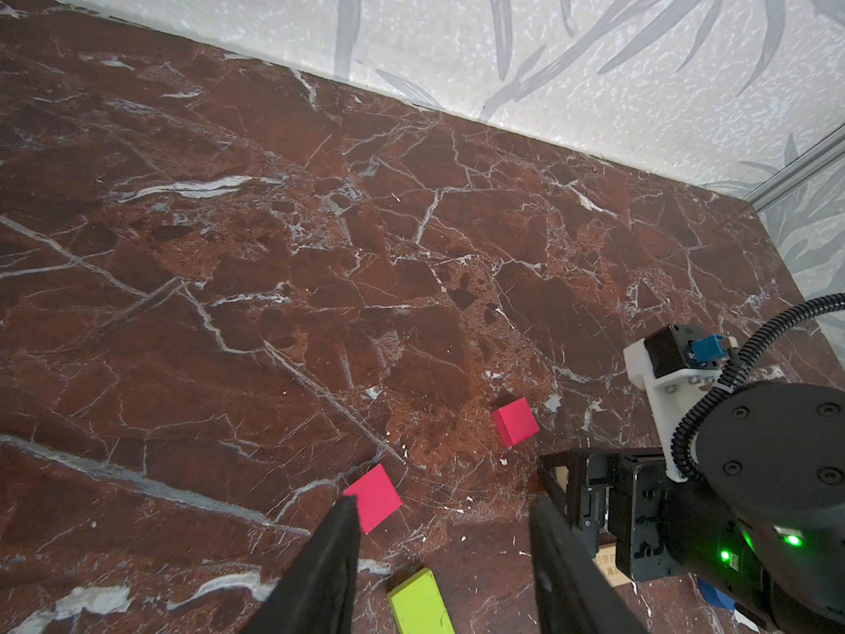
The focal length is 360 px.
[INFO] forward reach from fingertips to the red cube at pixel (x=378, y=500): 106mm
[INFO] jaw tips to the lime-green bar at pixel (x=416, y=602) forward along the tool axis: 66mm
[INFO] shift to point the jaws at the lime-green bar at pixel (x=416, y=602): left: 19mm, then down: 169mm
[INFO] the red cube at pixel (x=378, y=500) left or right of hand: left
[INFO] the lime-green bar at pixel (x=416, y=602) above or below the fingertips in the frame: below
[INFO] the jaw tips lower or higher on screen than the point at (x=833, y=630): higher
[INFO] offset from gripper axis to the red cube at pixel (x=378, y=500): left: 46mm, then down: 129mm
